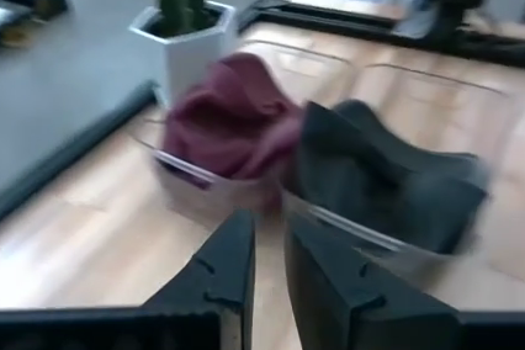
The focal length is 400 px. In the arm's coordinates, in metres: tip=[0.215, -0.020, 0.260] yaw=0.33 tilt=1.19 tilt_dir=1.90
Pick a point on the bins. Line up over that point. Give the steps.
Bins: at (236, 194)
Where the gripper would land: below the picture
Gap right in the picture ~ -0.010 m
Gap up in the picture ~ 0.198 m
Picture right, in the arm's axes = (cos(yaw), sin(yaw)) = (cos(0.33), sin(0.33)) = (0.946, 0.324)
Picture up, in the arm's axes = (-sin(yaw), cos(yaw)) = (-0.324, 0.946)
Move = gap right * picture right + gap up * picture up = -0.010 * (0.946, 0.324) + 0.198 * (-0.324, 0.946) = (-0.074, 0.184) m
Target = tip + move = (0.215, -0.020) + (-0.074, 0.184) = (0.141, 0.164) m
Length of the move = sqrt((-0.074)**2 + 0.184**2) = 0.198 m
Lined up before moving (within 0.02 m)? 0.198 >= 0.02, so no
